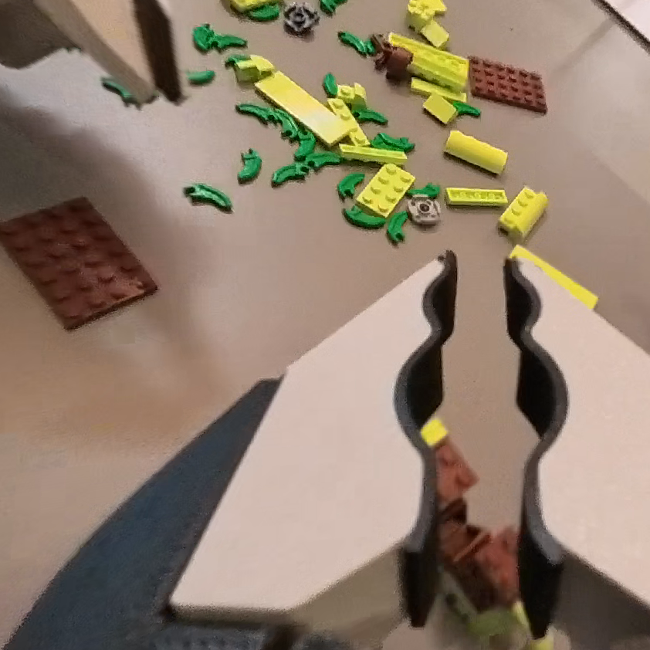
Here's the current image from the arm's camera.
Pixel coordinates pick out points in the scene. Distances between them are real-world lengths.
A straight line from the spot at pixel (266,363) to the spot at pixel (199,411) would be 1 inch long.
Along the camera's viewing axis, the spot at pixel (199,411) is 9 inches out.
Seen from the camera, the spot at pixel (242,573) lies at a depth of 3 inches.
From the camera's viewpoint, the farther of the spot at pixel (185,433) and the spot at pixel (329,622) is the spot at pixel (185,433).
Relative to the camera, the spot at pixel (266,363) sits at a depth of 10 inches.
